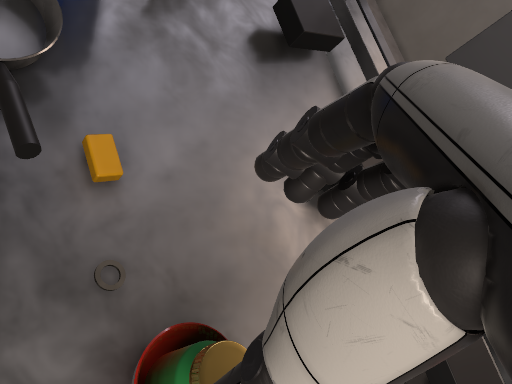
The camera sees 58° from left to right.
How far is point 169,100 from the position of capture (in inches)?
23.18

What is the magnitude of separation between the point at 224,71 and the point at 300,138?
47.6 cm

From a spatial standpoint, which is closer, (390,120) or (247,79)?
(390,120)

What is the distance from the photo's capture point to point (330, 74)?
2.695 feet

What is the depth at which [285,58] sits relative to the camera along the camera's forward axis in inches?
30.11

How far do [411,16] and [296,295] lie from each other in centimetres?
312.5

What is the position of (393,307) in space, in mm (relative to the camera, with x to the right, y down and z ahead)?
(30, 25, 100)

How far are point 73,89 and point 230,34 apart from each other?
283 mm

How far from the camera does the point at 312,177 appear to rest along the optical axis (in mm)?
278

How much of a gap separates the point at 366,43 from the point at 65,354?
0.690 meters

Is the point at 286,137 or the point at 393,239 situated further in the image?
the point at 286,137

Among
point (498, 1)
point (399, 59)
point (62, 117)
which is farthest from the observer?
point (399, 59)

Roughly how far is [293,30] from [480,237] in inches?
27.28

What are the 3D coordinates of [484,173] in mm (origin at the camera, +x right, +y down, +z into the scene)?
(48, -4, 98)

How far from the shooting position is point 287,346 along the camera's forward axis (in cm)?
12.1

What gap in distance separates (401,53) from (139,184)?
9.187 feet

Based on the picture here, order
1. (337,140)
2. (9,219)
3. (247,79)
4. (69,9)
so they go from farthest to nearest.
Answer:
(247,79), (69,9), (9,219), (337,140)

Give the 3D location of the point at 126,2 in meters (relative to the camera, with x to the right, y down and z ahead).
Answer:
(-0.172, -0.251, 0.615)

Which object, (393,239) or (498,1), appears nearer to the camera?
(393,239)

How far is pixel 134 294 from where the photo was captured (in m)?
0.463

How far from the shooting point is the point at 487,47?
48.6cm

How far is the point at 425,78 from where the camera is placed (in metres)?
0.138

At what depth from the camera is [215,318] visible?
50.2cm
